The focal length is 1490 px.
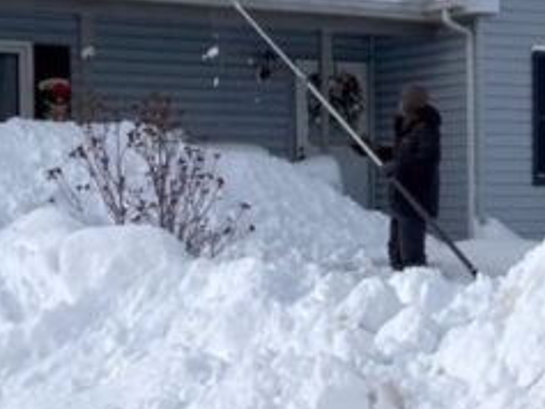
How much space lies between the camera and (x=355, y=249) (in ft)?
42.2

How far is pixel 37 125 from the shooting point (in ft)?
42.1

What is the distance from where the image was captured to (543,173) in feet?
52.4

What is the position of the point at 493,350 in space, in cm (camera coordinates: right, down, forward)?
(94, 62, 630)

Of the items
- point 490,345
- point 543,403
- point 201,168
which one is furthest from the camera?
point 201,168

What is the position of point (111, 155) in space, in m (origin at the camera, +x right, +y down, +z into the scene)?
(-1.28, -0.40, 12.30)

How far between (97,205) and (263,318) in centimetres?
455

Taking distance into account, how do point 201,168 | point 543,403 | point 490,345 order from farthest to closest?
point 201,168
point 490,345
point 543,403

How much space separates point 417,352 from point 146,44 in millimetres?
9588

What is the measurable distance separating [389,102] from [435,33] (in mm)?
1160

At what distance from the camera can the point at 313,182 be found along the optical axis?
14037 mm

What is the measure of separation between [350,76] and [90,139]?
5.73 metres

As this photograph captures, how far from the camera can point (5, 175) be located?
38.9ft

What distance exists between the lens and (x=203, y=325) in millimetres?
7779

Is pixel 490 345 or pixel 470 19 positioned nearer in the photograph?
pixel 490 345

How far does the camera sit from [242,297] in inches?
306

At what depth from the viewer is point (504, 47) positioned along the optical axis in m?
15.8

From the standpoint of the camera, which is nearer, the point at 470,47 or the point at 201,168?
the point at 201,168

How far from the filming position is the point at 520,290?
6.82 m

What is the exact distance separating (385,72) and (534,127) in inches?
77.7

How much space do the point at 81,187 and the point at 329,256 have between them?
2.13 metres

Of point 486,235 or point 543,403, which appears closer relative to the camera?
point 543,403

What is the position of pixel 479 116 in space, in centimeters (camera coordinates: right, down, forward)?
(218, -94, 1566)
